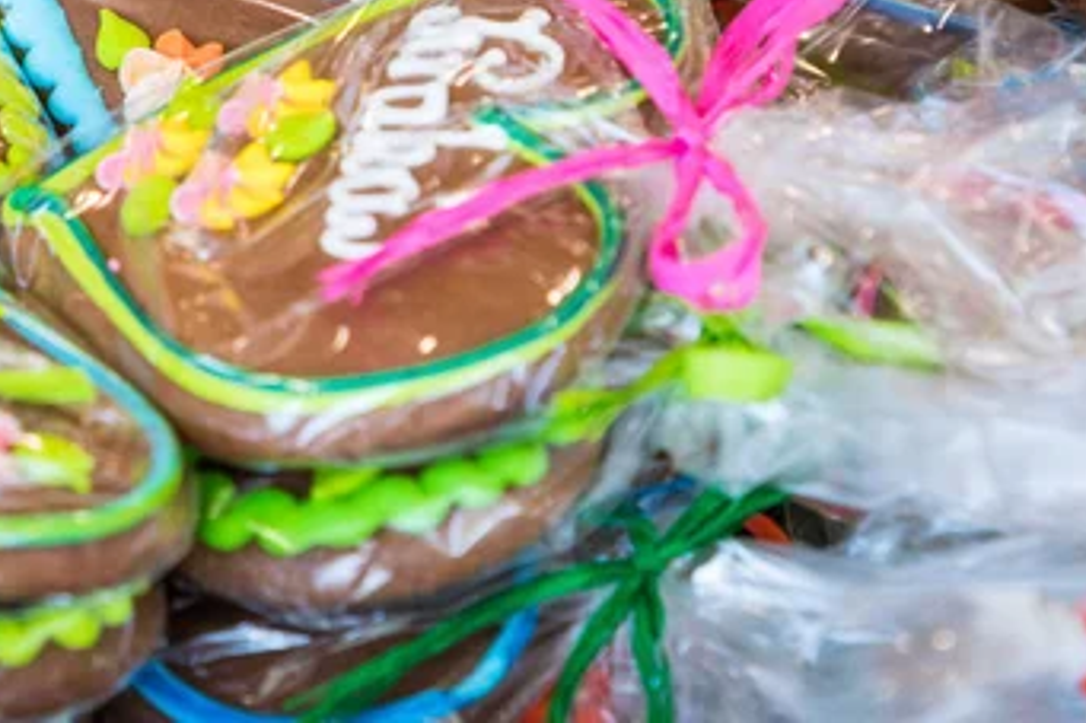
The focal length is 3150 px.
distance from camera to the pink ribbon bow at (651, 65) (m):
0.48
